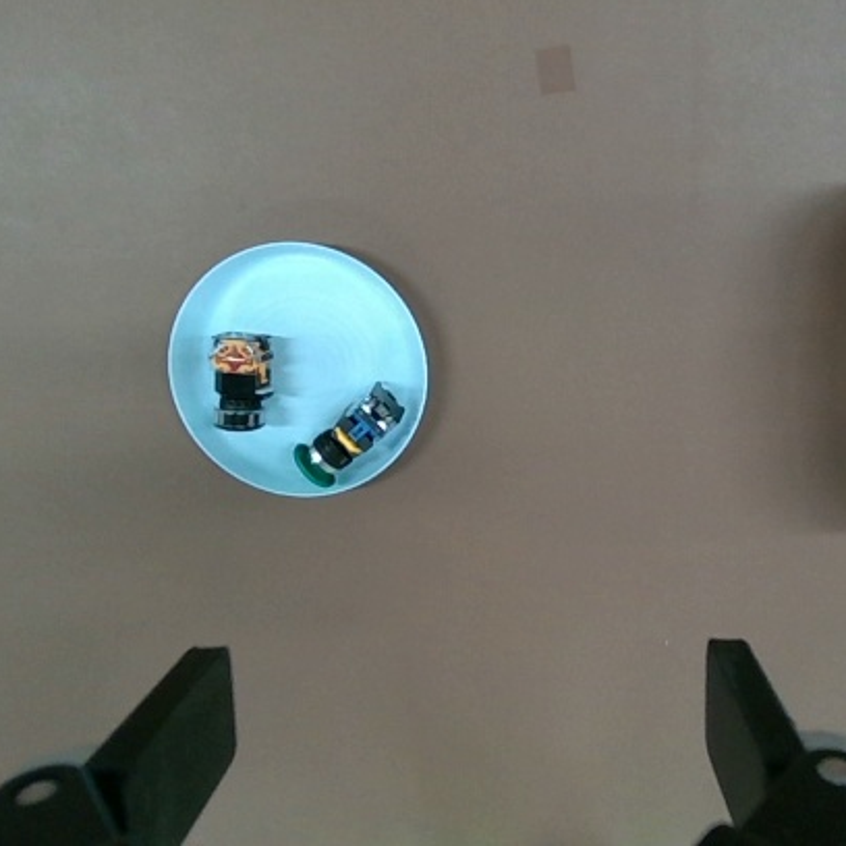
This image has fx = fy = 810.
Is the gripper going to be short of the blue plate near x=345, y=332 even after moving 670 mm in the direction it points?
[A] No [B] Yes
[A] No
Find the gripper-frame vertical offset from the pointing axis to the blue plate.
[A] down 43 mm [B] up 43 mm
[B] up 43 mm
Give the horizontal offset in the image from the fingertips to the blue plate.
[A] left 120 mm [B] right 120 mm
[A] left 120 mm
